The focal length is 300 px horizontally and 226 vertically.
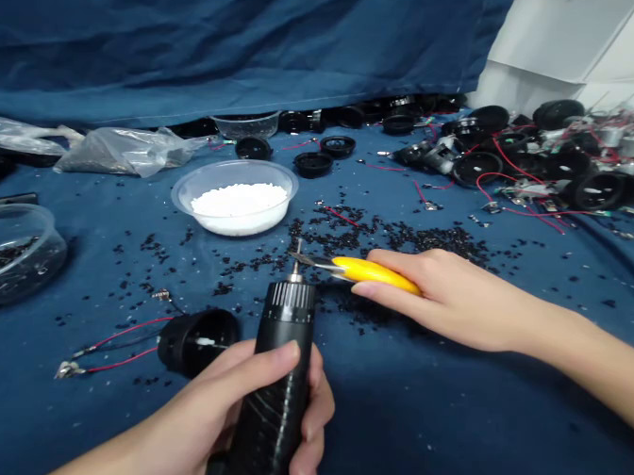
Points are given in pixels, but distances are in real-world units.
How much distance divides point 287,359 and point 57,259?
0.287 metres

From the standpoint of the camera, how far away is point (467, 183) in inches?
16.61

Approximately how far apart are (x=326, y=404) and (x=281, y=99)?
0.533 meters

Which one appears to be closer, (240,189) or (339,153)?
(240,189)

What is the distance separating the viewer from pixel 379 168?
455 millimetres

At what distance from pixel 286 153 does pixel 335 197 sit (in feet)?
0.520

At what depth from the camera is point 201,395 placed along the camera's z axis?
0.168m

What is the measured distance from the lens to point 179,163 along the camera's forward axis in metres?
0.447

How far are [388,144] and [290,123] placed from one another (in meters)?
0.187

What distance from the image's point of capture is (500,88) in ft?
1.771

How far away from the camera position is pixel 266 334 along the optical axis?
0.202m

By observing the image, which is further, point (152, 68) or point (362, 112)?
point (362, 112)

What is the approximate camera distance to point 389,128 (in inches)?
21.32

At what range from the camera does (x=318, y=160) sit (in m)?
0.433

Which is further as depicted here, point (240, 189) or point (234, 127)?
point (234, 127)

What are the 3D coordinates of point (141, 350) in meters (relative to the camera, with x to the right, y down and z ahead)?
(-0.145, 0.122, 0.261)

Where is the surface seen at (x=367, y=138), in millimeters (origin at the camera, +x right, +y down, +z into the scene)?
(94, -242, 532)

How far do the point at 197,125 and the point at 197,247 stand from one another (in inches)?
14.25

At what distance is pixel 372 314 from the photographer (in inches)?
11.32

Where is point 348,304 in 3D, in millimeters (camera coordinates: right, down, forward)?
(28, 78, 294)

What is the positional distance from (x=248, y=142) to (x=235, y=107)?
108 millimetres
